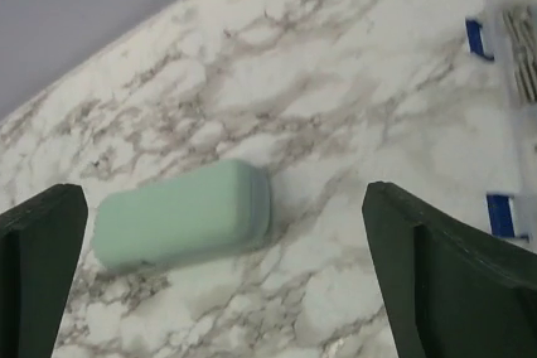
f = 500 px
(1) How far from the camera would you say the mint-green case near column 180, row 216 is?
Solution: about 40.9 centimetres
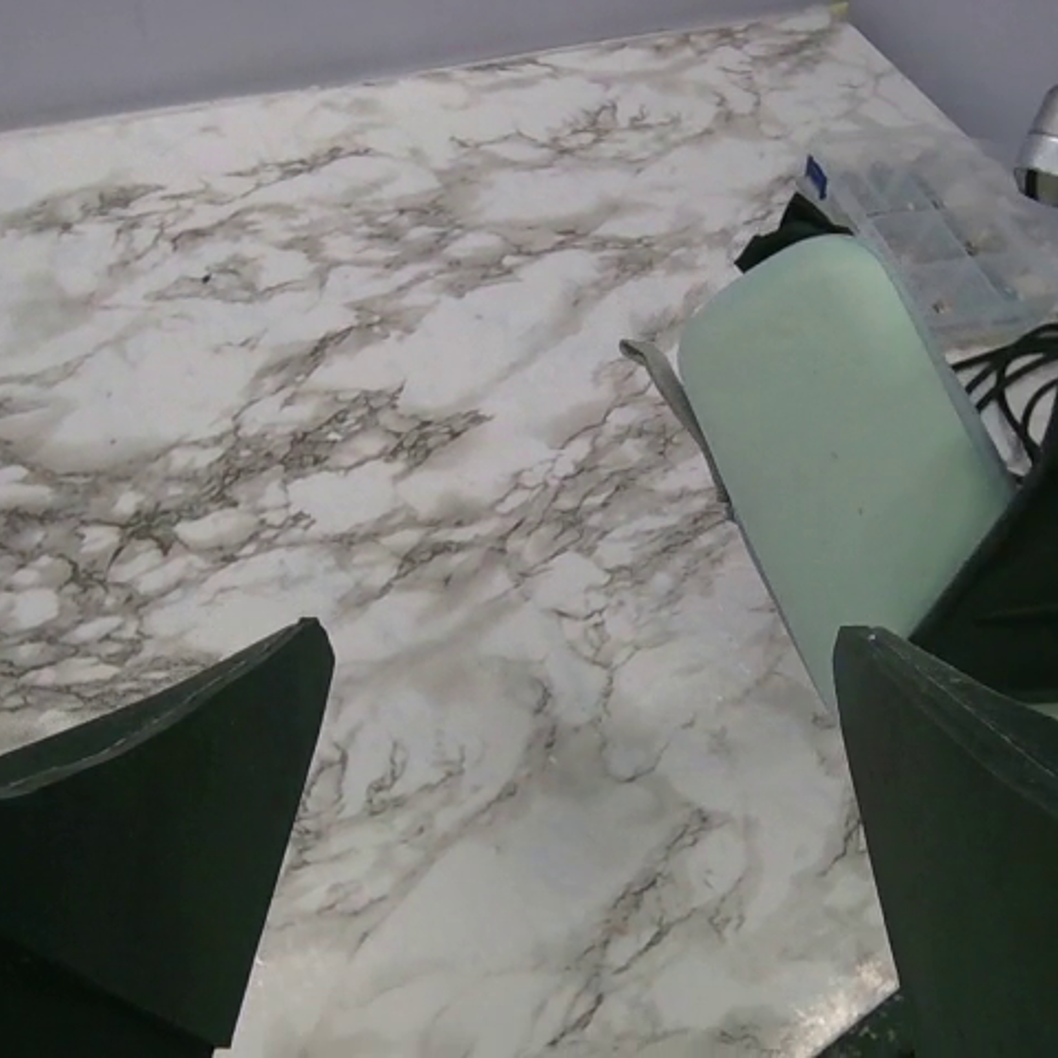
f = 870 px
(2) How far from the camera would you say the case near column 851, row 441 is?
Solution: about 25.0 centimetres
